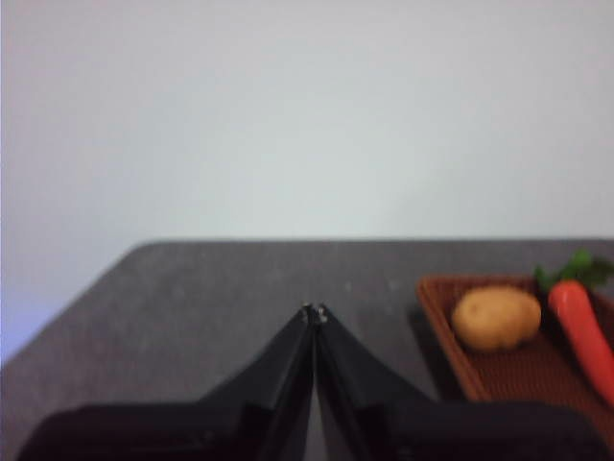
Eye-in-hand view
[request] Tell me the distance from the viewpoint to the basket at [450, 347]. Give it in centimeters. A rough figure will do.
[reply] approx. 37 cm
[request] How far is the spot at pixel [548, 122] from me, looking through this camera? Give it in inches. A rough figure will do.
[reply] approx. 29 in
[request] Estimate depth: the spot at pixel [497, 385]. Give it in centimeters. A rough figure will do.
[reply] approx. 40 cm
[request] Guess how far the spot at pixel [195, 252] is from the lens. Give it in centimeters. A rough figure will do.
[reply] approx. 74 cm
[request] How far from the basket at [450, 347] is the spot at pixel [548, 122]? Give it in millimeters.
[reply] approx. 539 mm
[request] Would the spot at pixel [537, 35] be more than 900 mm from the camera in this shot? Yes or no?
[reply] no
